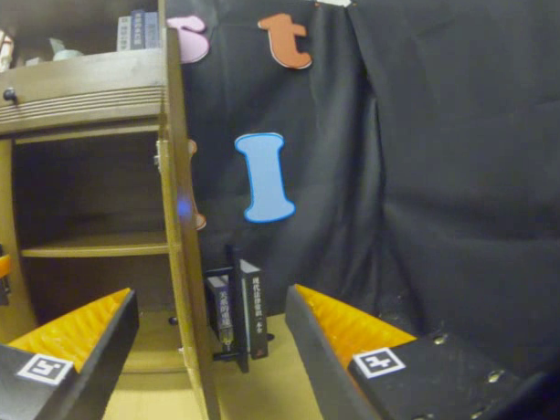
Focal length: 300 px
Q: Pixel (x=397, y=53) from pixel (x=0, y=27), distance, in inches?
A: The straight-line distance between pixel (x=397, y=53) and pixel (x=0, y=27) is 48.3 in.
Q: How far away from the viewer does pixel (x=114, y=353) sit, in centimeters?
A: Pixel (x=114, y=353) has a depth from the camera of 9.3 cm.
